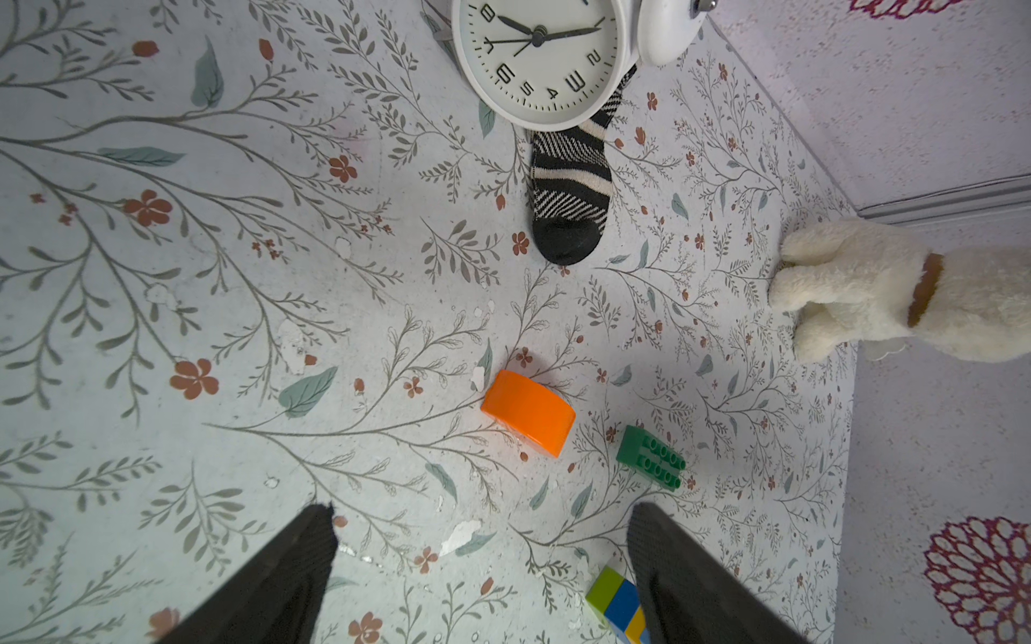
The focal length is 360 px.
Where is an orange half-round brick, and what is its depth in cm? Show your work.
Position in the image: (524, 405)
Edge pixels: (492, 385), (568, 433)
Size in pixels = √((568 − 492)² + (433 − 385)²) = 90 px
True size ≈ 5.8 cm
Distance from the camera = focal length × true size ÷ size in pixels = 360 × 5.8 ÷ 90 = 23.2 cm
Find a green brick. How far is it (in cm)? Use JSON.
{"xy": [646, 454], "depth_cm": 30.7}
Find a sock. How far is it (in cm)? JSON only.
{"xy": [571, 175], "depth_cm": 27.3}
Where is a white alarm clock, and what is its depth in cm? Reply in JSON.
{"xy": [545, 55], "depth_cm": 20.9}
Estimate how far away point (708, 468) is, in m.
0.383
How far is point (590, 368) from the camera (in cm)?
30.1
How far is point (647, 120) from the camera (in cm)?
33.7
